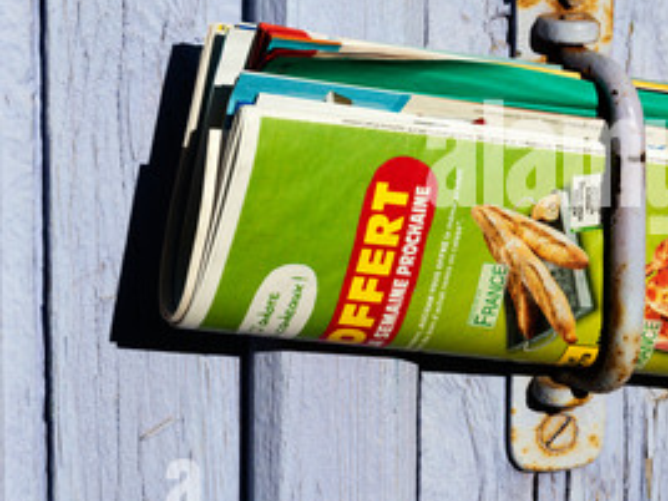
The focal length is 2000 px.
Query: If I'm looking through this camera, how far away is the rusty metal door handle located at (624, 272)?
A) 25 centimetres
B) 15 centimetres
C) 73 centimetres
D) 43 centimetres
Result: C
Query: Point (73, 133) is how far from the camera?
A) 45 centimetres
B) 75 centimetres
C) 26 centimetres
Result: B
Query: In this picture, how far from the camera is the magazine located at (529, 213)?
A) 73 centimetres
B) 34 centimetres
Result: A
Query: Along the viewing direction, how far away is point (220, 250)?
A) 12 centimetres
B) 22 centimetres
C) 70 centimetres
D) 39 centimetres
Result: C
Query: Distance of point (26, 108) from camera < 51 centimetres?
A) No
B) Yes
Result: A
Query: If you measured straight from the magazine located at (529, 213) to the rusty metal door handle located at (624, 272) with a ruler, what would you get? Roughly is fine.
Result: 4 centimetres
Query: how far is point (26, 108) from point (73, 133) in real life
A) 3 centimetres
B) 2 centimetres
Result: B
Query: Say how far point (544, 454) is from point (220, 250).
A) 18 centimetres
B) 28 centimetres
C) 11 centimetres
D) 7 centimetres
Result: A
